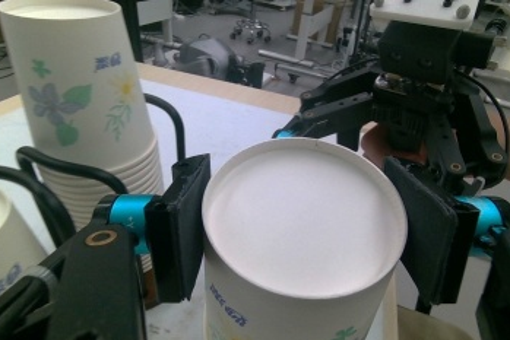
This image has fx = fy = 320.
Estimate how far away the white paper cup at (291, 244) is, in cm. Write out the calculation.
Real size ≈ 5.0 cm
Opposite edges: (206, 244), (404, 244)
Size in the image = 404 − 206 = 198 px
Depth = focal length × real size ÷ size in the image = 320 × 5.0 ÷ 198 = 8.1 cm
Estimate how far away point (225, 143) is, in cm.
43.3
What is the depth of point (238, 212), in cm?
8.6
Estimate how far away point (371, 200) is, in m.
0.091
